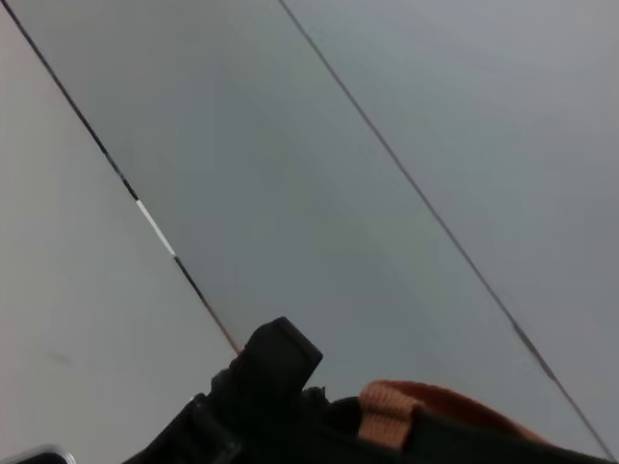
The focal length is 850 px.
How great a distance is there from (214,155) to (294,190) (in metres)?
0.12

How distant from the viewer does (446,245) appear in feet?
2.19

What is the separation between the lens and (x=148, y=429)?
2.988 ft

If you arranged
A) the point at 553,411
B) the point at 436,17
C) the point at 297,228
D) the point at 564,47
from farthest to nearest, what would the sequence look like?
1. the point at 297,228
2. the point at 553,411
3. the point at 436,17
4. the point at 564,47

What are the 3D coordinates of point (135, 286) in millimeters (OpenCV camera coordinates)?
(-195, 61, 964)

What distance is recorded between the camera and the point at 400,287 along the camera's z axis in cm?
72.9

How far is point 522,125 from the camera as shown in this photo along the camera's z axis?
57.0 centimetres

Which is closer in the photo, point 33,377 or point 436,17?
point 436,17

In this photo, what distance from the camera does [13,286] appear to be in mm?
912

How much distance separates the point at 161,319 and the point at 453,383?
37.1cm

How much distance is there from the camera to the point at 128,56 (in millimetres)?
894

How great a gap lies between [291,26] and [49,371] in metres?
0.45

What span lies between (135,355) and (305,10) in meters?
0.45

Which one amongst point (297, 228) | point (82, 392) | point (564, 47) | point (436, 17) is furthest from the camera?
point (82, 392)

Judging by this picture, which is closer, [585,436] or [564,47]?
[564,47]

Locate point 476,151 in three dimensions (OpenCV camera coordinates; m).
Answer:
(0.120, -0.058, 0.607)

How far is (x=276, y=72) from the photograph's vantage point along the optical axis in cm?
73.2

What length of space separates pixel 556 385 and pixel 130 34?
539mm

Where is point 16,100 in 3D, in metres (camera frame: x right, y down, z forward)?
(-0.343, -0.154, 1.002)

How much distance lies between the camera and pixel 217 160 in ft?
2.80

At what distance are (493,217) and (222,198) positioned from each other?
0.34 m

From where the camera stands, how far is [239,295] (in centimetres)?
92.7

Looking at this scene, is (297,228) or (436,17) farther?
(297,228)
